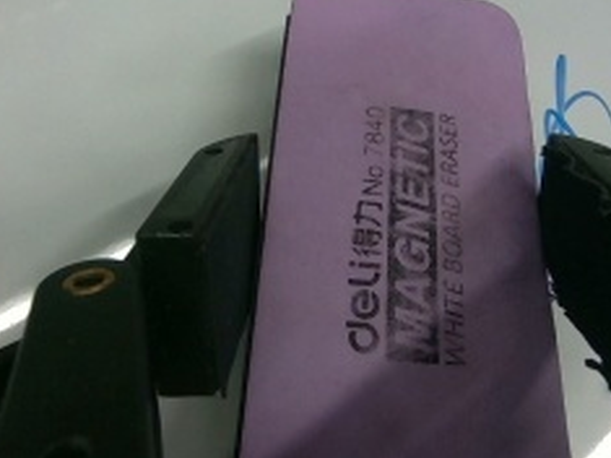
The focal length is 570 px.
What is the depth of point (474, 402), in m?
0.078
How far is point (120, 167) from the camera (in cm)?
12.4
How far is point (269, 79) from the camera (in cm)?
14.1
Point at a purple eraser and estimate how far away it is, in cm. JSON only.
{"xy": [404, 360], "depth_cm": 7.9}
